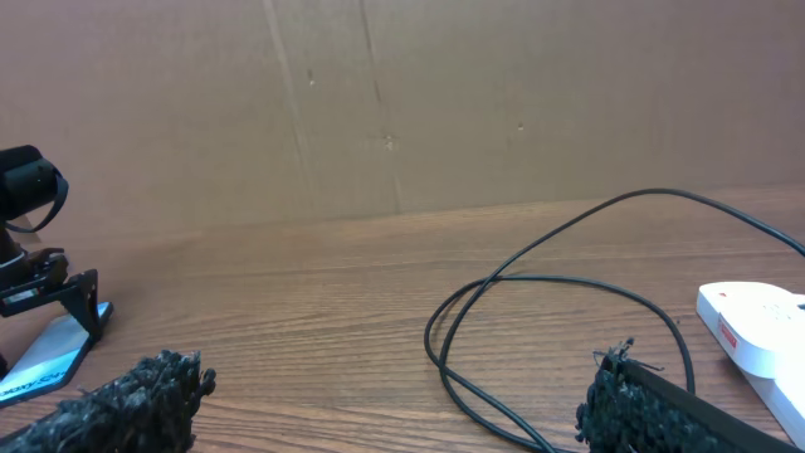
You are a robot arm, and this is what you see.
**Question:** On which side, left or right, of the fingers is the white adapter at 750,312?
**Answer:** right

**Question:** The white adapter at 750,312: still ahead of the fingertips after they advance 30 centimeters in the direction they face?
**Answer:** no

